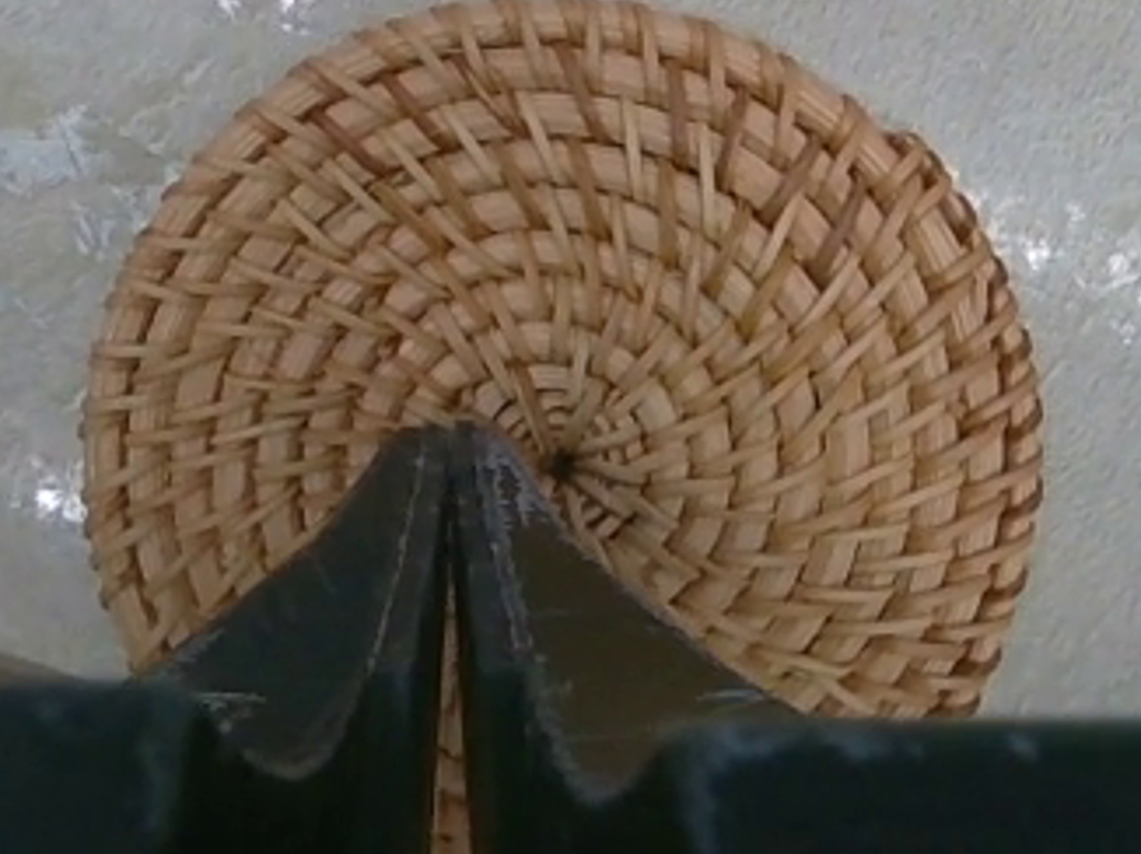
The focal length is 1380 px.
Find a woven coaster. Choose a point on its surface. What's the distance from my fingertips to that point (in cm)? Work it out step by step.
Where the fingertips would meet: pixel (442, 456), depth ≈ 14.9 cm
Woven coaster: pixel (579, 225), depth ≈ 14.9 cm
Forward = object depth - fingertip depth = 14.9 - 14.9 = 0.0 cm
Right of the fingertips ≈ 1.5 cm
Down from the fingertips ≈ -2.5 cm
Total distance = √(forward² + right² + down²) = √(0.0² + 1.5² + (-2.5)²) = 2.9 cm
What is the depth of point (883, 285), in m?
0.147
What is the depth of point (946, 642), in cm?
15.0
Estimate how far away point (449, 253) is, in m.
0.150
